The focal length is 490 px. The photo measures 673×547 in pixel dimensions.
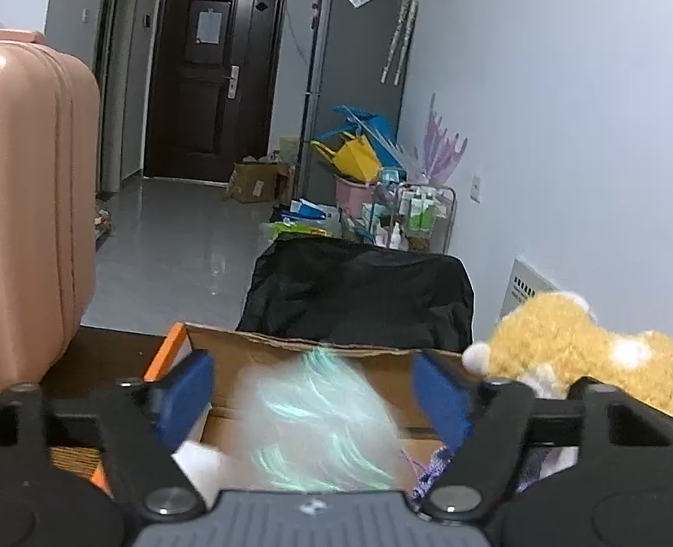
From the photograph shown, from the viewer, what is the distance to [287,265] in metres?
1.100

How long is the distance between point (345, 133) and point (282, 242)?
162.1 cm

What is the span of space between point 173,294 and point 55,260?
210.9cm

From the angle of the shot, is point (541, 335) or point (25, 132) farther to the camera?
point (25, 132)

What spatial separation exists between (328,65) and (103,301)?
5.856 ft

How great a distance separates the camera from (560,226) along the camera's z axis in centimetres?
120.7

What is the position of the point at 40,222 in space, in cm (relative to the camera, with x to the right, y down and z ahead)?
(-17.9, -2.9, 25.5)

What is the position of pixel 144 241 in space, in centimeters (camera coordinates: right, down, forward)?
(-120.3, -19.2, 289.5)

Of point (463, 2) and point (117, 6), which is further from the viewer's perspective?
point (117, 6)

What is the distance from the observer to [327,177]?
2.834 m

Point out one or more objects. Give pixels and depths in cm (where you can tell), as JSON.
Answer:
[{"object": "yellow-and-white plush", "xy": [585, 357], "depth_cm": 18.0}, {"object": "cardboard box", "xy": [220, 350]}]

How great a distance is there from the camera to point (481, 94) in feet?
5.613

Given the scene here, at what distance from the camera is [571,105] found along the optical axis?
115.6cm

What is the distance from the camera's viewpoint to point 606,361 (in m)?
0.175

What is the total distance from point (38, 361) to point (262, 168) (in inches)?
153.55

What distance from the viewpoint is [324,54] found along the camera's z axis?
261.0 centimetres

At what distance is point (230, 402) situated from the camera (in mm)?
322

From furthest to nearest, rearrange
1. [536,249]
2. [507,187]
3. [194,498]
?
[507,187] → [536,249] → [194,498]
